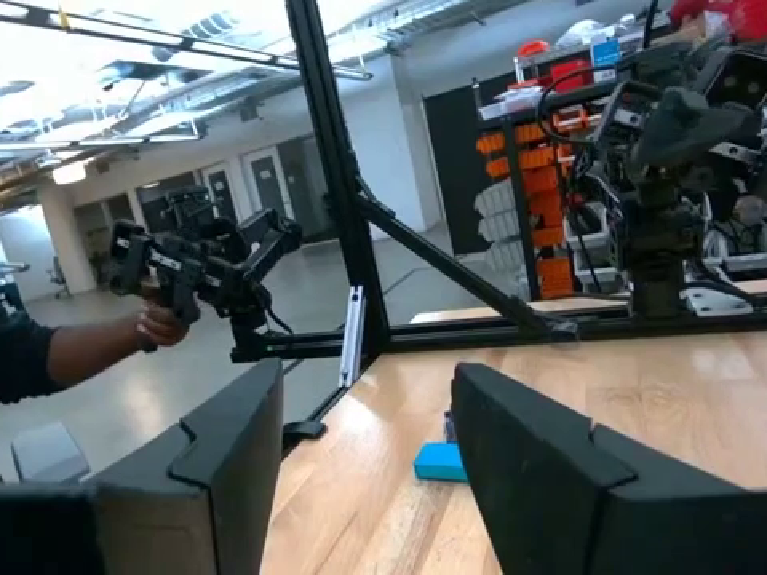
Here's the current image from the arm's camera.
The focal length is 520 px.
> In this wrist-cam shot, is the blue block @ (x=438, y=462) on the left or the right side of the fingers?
right
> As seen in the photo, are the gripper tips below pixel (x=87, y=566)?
no
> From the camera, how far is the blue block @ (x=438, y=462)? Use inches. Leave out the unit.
16.9
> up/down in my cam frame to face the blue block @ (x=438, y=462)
down
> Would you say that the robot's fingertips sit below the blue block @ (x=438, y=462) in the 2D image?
no
